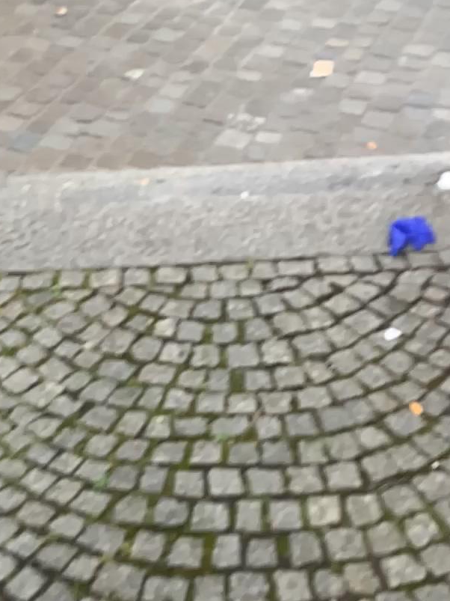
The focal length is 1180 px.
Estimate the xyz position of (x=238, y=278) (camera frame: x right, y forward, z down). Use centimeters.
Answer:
(3, 246, -5)

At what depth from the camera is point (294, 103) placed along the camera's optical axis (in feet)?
12.6

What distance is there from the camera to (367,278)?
2.44 metres

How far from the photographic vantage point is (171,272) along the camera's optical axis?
8.12ft

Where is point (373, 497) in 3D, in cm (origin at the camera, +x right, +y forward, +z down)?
(24, 197, 32)

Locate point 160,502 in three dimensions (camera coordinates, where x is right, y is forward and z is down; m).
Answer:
(-0.11, 1.97, 0.33)

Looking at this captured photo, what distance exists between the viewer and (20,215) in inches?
104

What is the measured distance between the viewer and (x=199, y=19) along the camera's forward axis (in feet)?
14.3

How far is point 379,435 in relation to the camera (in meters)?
2.09

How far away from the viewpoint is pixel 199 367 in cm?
224

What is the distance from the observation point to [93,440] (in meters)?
2.09

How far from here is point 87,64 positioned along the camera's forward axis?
160 inches
